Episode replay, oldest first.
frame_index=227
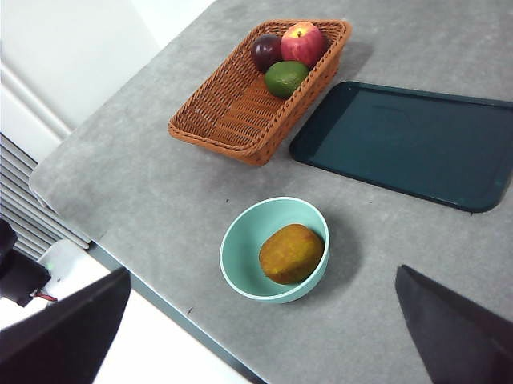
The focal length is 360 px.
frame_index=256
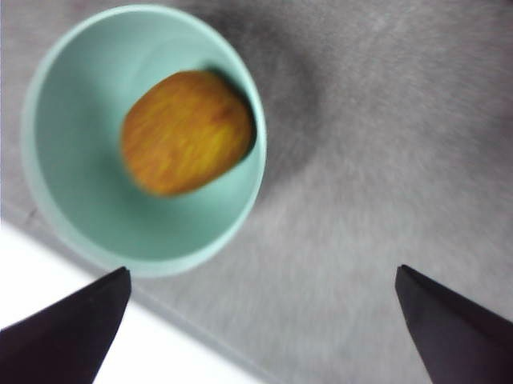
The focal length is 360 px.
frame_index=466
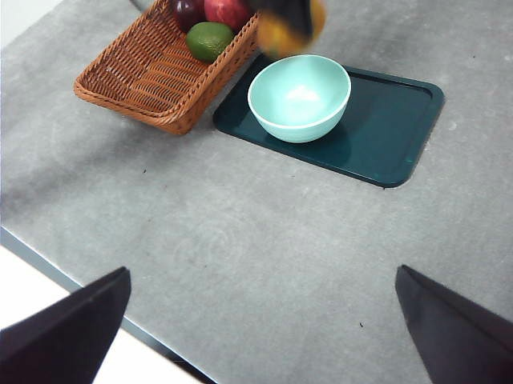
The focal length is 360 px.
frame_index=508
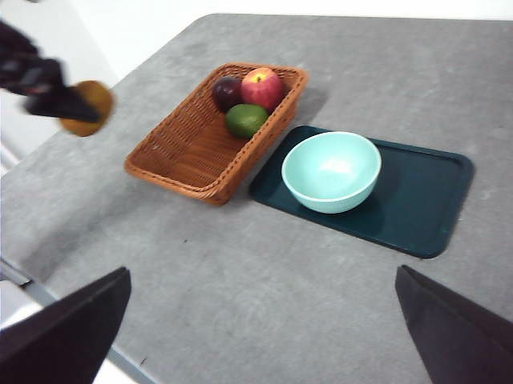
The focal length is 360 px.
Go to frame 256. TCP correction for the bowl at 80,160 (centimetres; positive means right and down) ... (-10, -2)
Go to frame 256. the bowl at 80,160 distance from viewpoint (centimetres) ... 20
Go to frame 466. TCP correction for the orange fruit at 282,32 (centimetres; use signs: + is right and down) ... (+2, -9)
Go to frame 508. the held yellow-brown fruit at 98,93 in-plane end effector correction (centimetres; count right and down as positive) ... (-19, -2)
